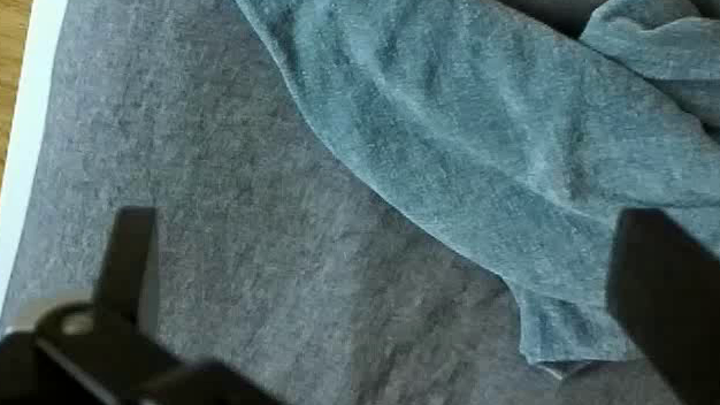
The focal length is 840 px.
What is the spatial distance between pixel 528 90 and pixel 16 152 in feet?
1.704

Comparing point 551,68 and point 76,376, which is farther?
point 551,68

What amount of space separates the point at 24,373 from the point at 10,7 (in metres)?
1.173

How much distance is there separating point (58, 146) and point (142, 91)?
0.117 meters

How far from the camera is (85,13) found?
0.717m

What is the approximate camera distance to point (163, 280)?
0.881 meters

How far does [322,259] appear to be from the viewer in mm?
879

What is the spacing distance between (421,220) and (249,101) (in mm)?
192

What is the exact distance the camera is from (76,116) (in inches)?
30.30

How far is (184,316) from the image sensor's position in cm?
91.4

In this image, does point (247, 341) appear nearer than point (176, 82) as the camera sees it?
No

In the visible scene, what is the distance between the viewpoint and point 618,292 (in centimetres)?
16.6

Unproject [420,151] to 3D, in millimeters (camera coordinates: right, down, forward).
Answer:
(52, -47, 772)

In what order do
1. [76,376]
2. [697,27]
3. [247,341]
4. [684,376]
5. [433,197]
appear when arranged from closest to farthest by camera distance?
[76,376], [684,376], [697,27], [433,197], [247,341]

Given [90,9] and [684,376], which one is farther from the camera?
[90,9]

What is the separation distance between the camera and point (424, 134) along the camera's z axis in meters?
0.763

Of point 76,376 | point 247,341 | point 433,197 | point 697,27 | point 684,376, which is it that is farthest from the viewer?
point 247,341

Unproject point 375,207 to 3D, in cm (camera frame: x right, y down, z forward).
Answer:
(1.3, 0.4, 84.5)

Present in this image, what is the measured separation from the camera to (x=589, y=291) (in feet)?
2.627

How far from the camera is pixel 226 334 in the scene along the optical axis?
0.932 m

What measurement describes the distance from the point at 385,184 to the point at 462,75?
4.95 inches

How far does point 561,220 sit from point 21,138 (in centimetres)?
53.6

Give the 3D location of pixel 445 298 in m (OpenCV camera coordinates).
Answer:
(0.085, 0.098, 0.906)
